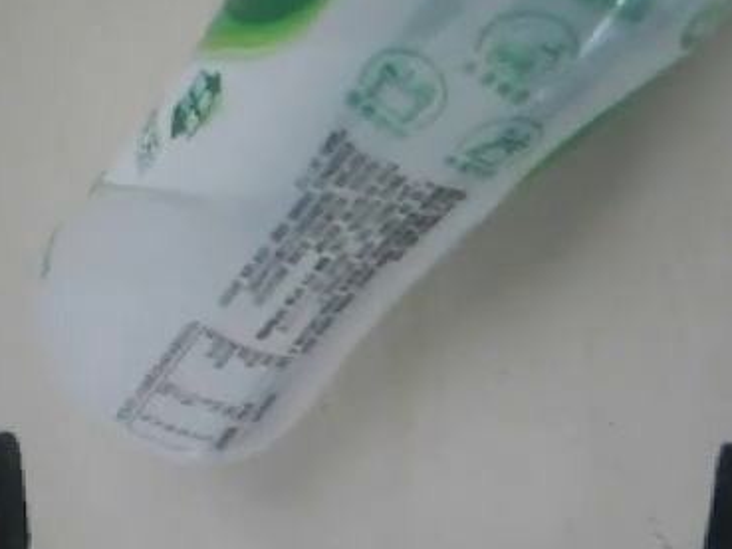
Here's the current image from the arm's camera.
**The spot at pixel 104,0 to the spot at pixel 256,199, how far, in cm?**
8.6cm.

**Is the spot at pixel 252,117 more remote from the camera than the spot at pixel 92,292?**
No.

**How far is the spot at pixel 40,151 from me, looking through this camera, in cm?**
24.0cm.

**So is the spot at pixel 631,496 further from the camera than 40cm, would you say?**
No.

